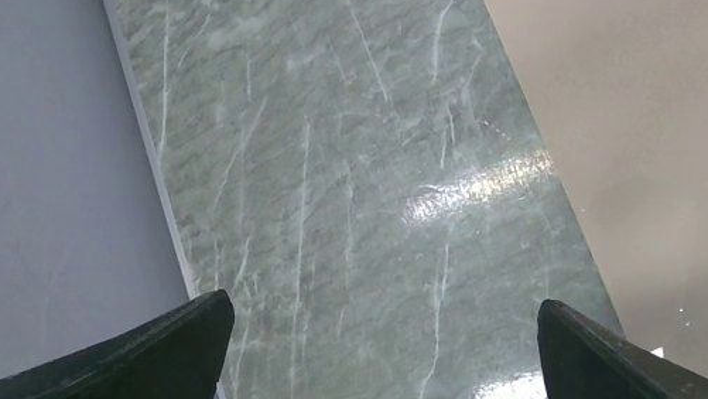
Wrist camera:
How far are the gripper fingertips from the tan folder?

Approximately 10.5 inches.

